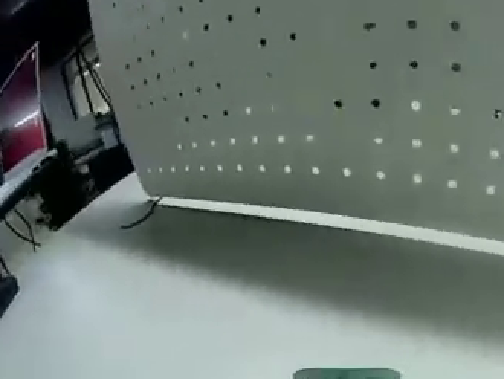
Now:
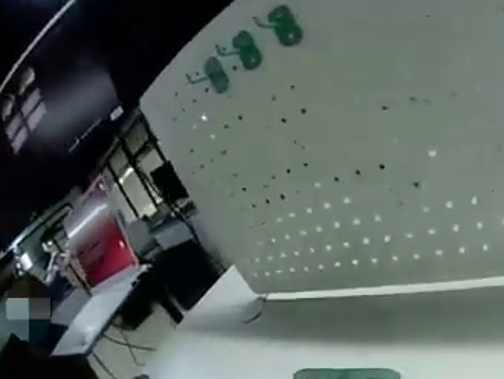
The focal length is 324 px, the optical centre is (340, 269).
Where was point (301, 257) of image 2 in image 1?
[200, 152]
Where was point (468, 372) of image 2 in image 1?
[384, 365]
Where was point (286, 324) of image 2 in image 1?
[165, 238]
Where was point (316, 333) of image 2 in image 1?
[192, 256]
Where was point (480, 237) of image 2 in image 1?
[447, 169]
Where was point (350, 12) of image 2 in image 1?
out of view
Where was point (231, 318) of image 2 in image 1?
[116, 222]
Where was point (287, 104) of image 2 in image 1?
out of view
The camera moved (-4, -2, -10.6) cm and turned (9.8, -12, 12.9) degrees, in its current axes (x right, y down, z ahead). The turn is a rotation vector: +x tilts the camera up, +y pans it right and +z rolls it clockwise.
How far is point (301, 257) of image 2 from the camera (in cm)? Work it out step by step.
In image 1: (200, 152)
Lens distortion: too large to triangulate
Depth by eye ≈ 42.0 cm
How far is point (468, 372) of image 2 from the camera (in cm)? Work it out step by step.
In image 1: (384, 365)
Lens distortion: too large to triangulate
Depth by eye ≈ 25.4 cm
